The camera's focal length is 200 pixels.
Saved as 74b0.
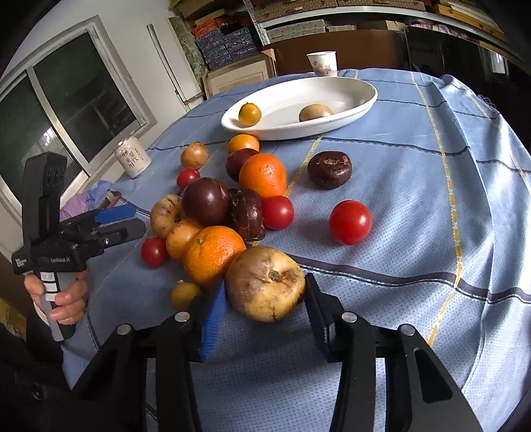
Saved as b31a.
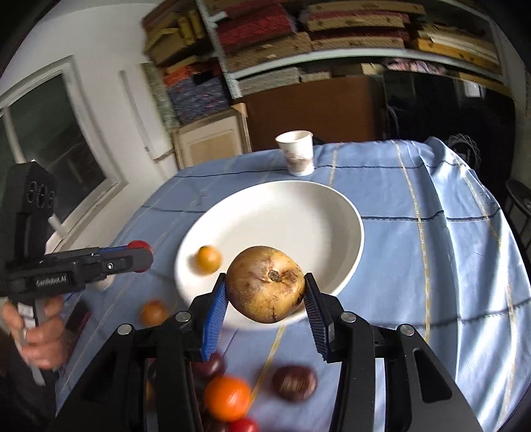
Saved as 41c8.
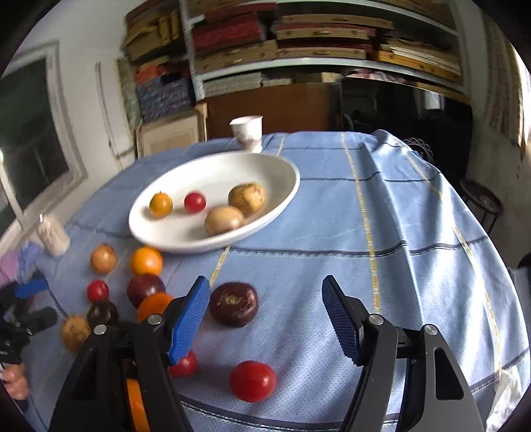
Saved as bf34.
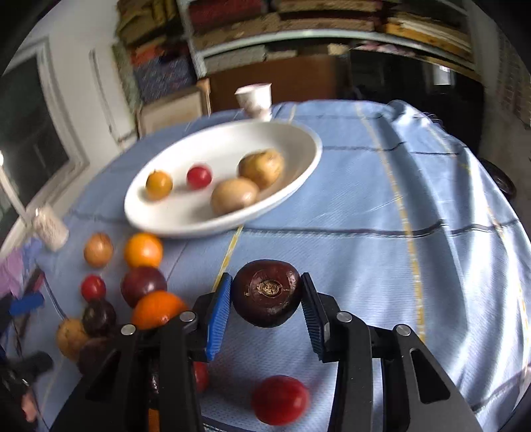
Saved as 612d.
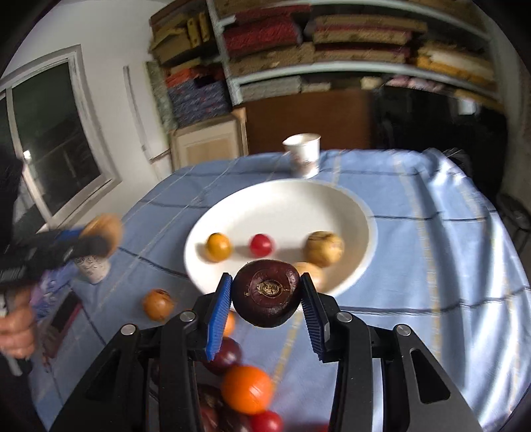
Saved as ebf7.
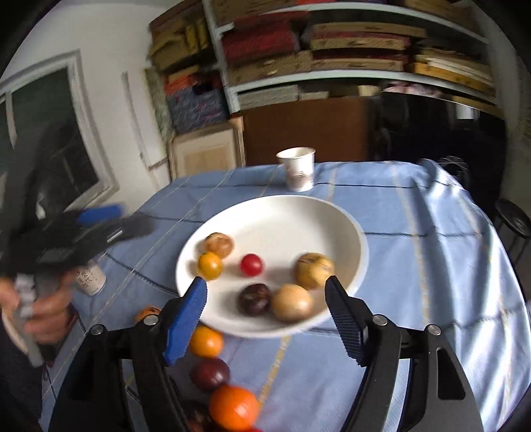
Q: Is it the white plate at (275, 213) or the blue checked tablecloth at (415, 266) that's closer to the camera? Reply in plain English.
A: The blue checked tablecloth is closest.
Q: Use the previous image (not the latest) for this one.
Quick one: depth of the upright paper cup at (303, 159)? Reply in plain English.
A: 413 millimetres or so.
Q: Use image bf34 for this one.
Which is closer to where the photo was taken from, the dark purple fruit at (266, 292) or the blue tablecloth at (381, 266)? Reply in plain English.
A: The dark purple fruit is closer to the camera.
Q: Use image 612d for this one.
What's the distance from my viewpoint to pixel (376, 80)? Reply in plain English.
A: The camera is 879 millimetres from pixel (376, 80).
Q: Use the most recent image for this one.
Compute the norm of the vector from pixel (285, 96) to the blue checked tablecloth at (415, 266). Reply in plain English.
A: Around 1229 millimetres.
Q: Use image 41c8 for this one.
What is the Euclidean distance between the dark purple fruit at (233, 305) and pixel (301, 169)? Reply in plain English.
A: Straight line: 285 millimetres.
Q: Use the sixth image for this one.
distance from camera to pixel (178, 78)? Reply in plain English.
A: 1205 millimetres from the camera.
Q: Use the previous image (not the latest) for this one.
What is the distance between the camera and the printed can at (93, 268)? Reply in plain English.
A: The depth is 284 millimetres.
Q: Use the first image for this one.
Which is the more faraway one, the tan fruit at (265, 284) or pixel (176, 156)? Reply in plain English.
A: Pixel (176, 156), I'd say.
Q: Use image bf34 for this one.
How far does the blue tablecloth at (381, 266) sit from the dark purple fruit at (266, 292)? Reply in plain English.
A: Straight line: 95 millimetres.
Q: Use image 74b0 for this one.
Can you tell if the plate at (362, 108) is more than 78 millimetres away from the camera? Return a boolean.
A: True
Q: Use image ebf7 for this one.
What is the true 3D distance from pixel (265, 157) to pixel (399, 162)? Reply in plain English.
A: Best guess: 967 millimetres.
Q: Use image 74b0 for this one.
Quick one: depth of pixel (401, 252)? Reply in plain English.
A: It's about 120 millimetres away.
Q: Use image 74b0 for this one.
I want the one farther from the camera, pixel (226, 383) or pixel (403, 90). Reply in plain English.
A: Pixel (403, 90), it's more distant.
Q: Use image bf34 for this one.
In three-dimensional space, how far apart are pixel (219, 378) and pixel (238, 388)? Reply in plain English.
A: Just about 15 millimetres.
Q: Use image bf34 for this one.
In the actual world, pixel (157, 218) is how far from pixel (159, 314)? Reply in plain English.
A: Just about 142 millimetres.
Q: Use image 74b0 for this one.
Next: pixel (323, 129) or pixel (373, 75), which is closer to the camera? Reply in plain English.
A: I'd say pixel (323, 129).
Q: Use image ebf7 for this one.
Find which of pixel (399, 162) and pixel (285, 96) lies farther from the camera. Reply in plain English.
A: That would be pixel (285, 96).
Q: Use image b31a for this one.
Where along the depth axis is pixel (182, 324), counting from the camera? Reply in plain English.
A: Depth: 71 millimetres.
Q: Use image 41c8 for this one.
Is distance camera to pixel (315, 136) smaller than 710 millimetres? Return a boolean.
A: True
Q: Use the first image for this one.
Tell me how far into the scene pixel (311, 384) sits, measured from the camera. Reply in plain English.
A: Pixel (311, 384) sits about 83 millimetres away.
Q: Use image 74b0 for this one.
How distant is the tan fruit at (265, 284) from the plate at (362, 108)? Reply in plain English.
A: I'd say 223 millimetres.
